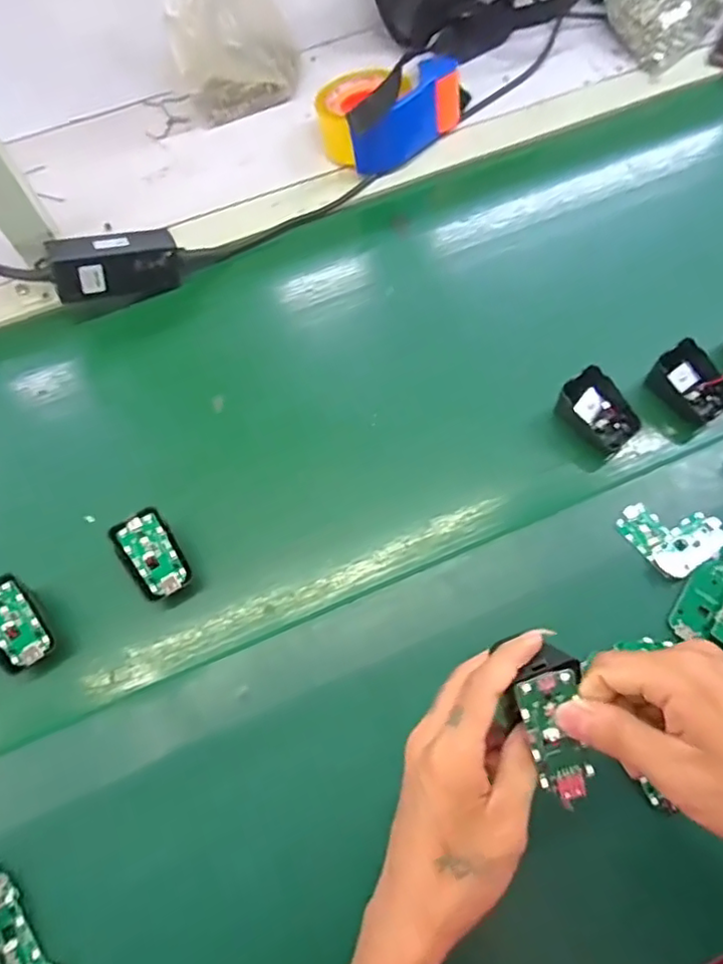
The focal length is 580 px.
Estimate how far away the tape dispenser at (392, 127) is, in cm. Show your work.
Edges: (320, 136), (462, 98)
Real size ≈ 16.3 cm
Apparent size = √((462 − 320)² + (136 − 98)²) = 147 px
Distance from the camera = focal length × real size ÷ apparent size = 580 × 16.3 ÷ 147 = 64.3 cm
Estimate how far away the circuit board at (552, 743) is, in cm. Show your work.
Edges: (533, 676), (571, 808)
Real size ≈ 7.1 cm
Apparent size = √((571 − 533)² + (808 − 676)²) = 137 px
Distance from the camera = focal length × real size ÷ apparent size = 580 × 7.1 ÷ 137 = 30.1 cm
